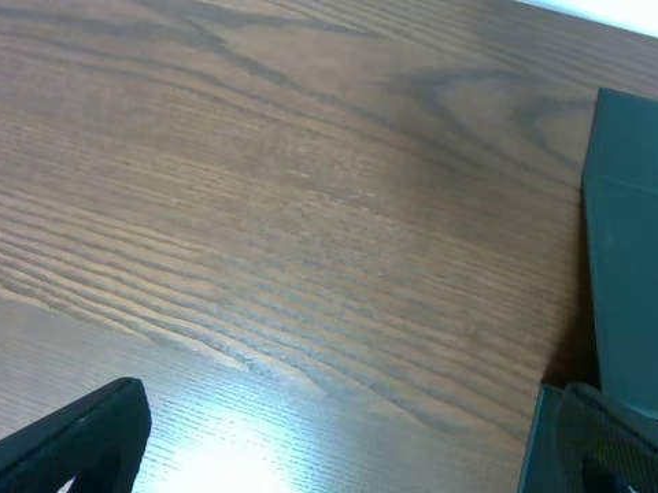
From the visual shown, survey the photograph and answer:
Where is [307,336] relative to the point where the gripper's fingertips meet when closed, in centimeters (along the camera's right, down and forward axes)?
(-1.9, 3.3, 23.9)

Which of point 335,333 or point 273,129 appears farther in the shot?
point 273,129

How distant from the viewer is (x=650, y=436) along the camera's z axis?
6.6 centimetres

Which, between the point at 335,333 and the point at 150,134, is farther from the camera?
the point at 150,134

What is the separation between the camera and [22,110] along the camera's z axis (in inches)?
14.75

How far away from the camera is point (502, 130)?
351mm

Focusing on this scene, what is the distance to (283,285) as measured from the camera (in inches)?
13.43

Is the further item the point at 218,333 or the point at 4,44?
the point at 4,44

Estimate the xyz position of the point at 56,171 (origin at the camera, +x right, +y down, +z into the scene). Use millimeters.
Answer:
(-218, -60, 364)

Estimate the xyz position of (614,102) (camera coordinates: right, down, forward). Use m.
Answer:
(0.233, -0.118, 0.350)

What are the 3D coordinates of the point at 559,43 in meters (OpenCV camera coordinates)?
(0.193, -0.170, 0.361)

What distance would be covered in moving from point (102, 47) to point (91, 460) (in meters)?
0.394

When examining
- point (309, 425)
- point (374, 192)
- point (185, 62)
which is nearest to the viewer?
point (309, 425)

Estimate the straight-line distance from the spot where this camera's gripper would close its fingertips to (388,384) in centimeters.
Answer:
24.4

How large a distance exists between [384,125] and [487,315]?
16.9 centimetres

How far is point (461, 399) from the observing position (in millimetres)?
321

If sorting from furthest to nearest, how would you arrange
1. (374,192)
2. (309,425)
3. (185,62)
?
1. (185,62)
2. (374,192)
3. (309,425)

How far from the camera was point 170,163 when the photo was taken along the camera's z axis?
0.361m

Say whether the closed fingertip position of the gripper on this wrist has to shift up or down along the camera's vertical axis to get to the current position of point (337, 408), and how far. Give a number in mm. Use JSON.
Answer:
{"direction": "down", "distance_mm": 85}

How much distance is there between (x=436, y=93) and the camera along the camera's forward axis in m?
0.359

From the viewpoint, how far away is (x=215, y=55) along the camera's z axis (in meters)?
0.374

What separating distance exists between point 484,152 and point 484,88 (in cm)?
5.6

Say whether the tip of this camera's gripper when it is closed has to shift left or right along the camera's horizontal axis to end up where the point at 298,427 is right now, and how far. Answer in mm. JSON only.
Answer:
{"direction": "left", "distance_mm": 26}

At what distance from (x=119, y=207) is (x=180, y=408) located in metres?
0.162

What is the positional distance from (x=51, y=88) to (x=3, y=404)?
0.252m

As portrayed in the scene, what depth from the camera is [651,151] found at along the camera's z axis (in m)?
0.342

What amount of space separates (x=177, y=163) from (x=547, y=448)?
13.93 inches
